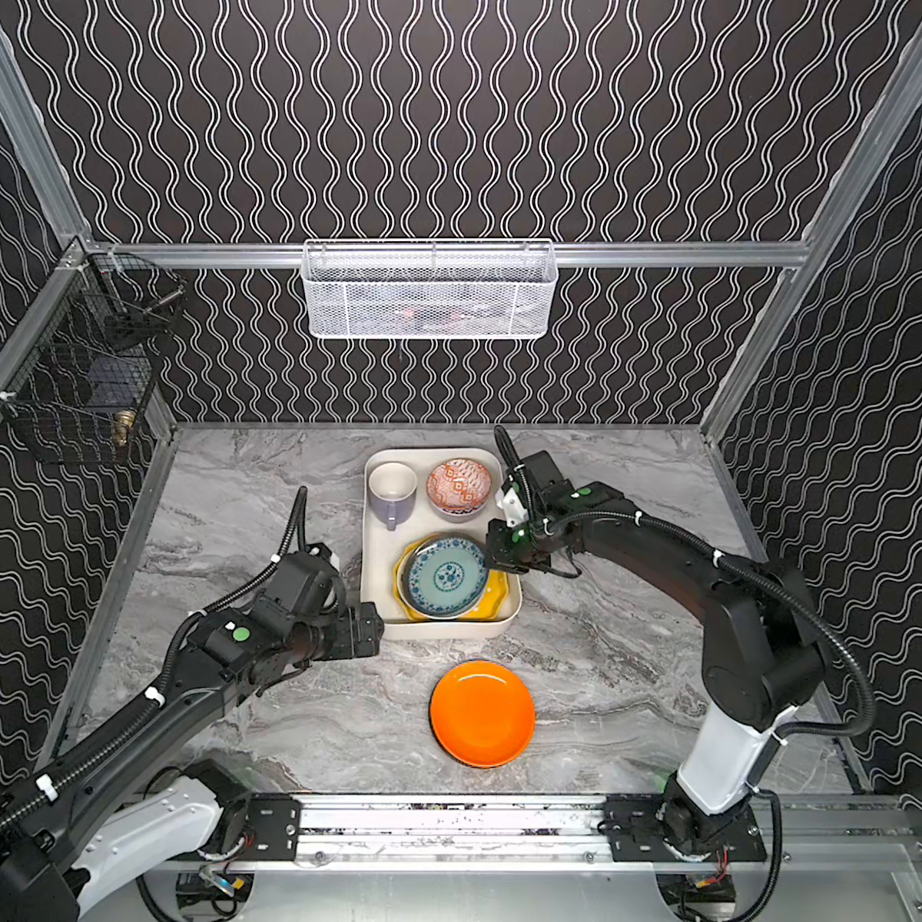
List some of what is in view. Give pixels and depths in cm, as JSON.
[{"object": "orange rimmed plate underneath", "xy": [479, 701], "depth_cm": 85.3}, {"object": "lavender mug", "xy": [393, 489], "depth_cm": 107.6}, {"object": "lavender bowl", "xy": [452, 504], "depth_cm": 106.1}, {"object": "red patterned bowl", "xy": [460, 489], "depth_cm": 107.3}]
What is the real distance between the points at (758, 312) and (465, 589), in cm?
74.2
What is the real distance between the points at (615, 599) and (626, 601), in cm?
2.0
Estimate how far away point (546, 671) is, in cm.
90.1
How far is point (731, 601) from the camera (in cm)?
48.7
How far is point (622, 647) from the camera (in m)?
0.924
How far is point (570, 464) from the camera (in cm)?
116.6
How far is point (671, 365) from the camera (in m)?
1.148
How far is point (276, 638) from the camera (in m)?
0.565
